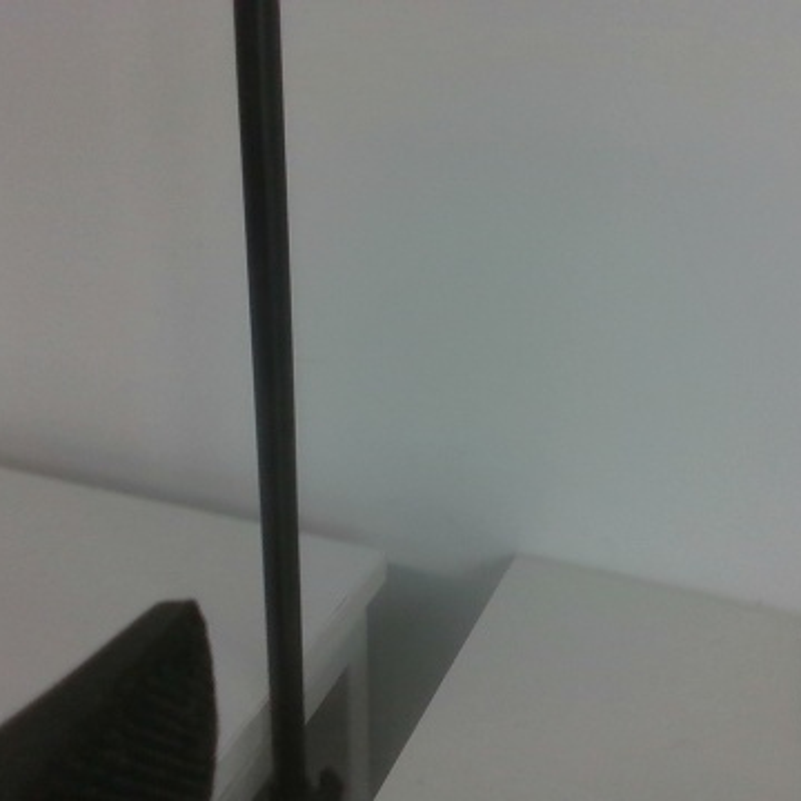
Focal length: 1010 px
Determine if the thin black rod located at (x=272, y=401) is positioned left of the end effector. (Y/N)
Y
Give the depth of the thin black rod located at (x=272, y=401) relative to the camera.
0.444 m
